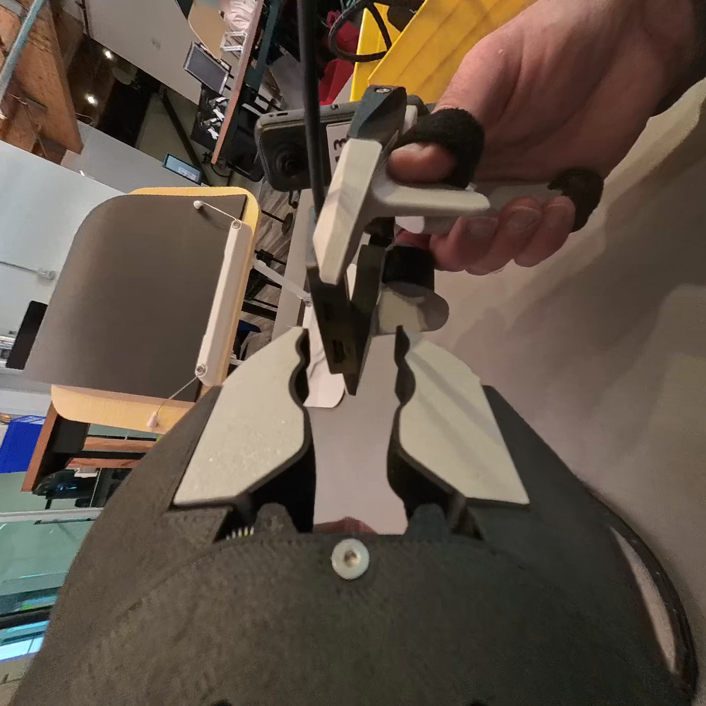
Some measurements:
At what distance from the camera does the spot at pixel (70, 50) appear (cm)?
about 497.8 cm
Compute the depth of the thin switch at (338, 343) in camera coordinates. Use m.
about 0.125 m
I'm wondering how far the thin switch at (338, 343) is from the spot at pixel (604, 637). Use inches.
about 4.1 in
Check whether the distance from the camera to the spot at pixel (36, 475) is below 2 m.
yes
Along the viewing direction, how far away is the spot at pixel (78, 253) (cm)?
about 46.7 cm
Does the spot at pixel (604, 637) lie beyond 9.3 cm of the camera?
no
